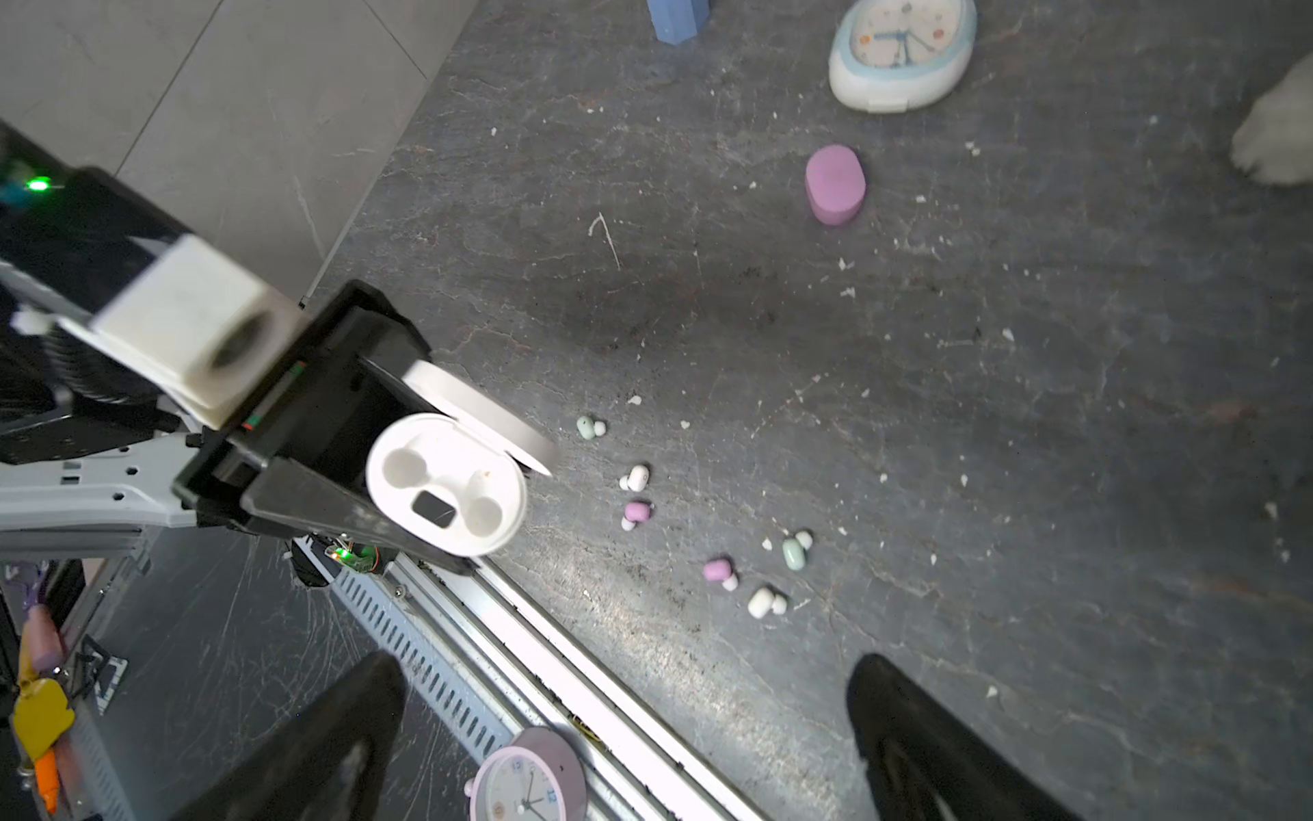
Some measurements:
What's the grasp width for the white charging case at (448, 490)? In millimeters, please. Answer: 59
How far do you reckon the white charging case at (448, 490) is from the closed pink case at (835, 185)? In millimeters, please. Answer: 370
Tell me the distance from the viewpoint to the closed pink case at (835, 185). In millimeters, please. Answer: 375
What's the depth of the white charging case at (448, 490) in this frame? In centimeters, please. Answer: 17.2
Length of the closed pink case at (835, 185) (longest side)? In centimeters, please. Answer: 6.4
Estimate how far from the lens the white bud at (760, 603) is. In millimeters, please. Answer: 340
